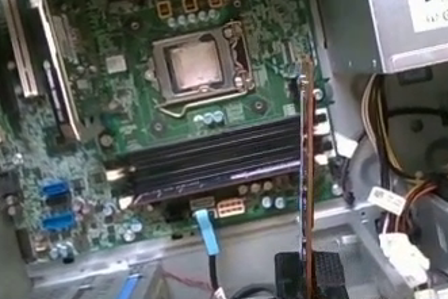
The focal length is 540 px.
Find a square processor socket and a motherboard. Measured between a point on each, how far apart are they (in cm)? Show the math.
Square processor socket: pixel (203, 65), depth ≈ 38.5 cm
Motherboard: pixel (141, 48), depth ≈ 38.8 cm
Offset across the image ≈ 4.7 cm
Depth offset = 38.8 − 38.5 = 0.3 cm
Total distance = √(offset across the image² + depth offset²) = √(4.7² + 0.3²) = 4.7 cm
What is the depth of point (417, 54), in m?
0.250
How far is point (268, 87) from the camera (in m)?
0.392
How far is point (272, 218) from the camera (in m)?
0.411
